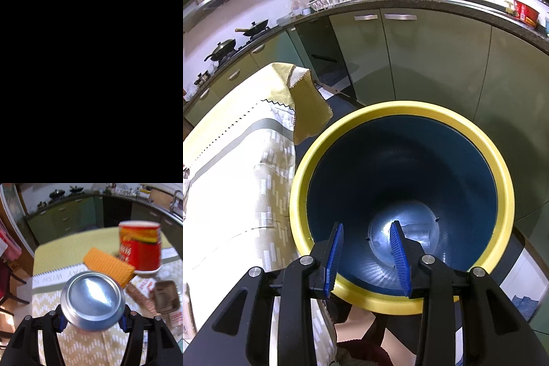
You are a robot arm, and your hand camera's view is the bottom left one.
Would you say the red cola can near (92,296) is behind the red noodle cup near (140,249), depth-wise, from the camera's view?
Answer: no
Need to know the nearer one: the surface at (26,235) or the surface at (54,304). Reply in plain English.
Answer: It's the surface at (54,304).
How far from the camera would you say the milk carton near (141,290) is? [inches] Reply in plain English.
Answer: I'd say 6.6 in.
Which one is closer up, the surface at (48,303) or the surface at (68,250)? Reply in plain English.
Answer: The surface at (48,303) is closer.
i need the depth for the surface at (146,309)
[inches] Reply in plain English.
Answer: Roughly 6.7 in from the viewpoint.
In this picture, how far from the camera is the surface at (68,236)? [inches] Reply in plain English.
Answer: Looks like 12.9 in.
